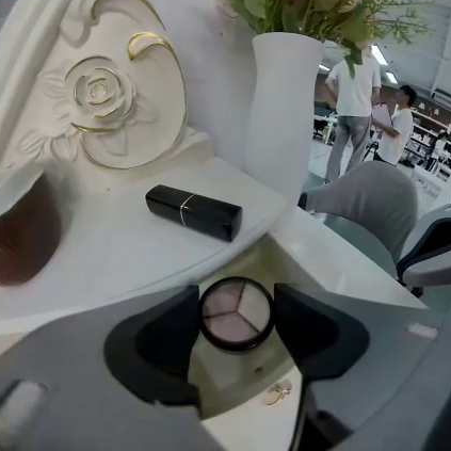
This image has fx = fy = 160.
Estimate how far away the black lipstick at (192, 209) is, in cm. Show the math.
Physical size ≈ 2.4 cm
Endpoints: (187, 227), (198, 194)
Size in pixels = √((198 − 187)² + (227 − 194)²) = 35 px
Distance from the camera = focal length × physical size ÷ size in pixels = 160 × 2.4 ÷ 35 = 11.0 cm
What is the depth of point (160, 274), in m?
0.088
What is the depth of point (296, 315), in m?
0.068
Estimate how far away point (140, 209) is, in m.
0.131
